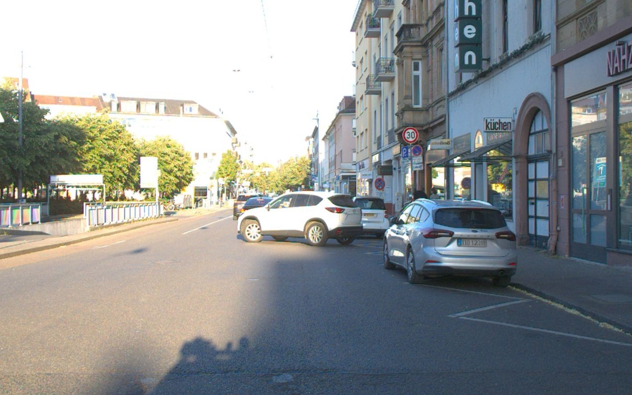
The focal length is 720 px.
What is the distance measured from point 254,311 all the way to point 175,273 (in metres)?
4.95

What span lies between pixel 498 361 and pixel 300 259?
35.7ft

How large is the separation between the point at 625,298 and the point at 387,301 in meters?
3.51

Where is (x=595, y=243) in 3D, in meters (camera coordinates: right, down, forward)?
(6.11, 0.96, 15.91)

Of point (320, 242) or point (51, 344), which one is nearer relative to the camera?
point (51, 344)

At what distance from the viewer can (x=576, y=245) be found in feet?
55.7

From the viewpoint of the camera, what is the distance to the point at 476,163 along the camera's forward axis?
25638 millimetres

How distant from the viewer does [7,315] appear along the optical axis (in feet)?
29.2

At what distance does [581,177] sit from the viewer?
55.9ft

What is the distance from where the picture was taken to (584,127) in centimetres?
1646

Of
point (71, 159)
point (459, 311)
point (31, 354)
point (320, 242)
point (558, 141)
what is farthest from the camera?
point (71, 159)

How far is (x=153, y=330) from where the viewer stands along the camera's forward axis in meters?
7.92

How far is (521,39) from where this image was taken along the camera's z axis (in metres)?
20.6

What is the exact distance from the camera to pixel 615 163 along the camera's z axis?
14.8 meters

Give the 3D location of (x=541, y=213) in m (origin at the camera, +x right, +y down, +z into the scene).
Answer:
(6.13, 0.41, 19.76)

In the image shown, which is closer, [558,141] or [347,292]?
[347,292]

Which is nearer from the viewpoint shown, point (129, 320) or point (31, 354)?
point (31, 354)

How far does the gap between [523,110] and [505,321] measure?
41.3ft

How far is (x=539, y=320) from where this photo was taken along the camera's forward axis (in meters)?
9.09

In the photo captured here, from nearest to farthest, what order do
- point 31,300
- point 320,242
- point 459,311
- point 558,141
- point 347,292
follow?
point 459,311
point 31,300
point 347,292
point 558,141
point 320,242

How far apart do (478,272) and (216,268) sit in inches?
215

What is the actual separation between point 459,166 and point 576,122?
11103 mm

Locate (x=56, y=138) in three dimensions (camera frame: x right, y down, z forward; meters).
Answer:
(-19.11, -4.14, 52.56)
